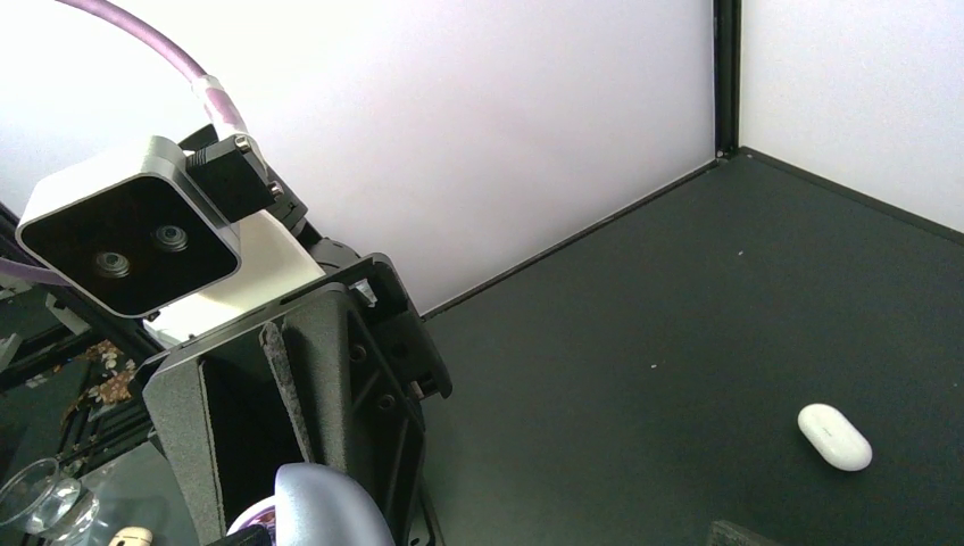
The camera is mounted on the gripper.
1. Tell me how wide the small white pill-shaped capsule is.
0.040 m
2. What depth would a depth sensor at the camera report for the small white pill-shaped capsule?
0.453 m
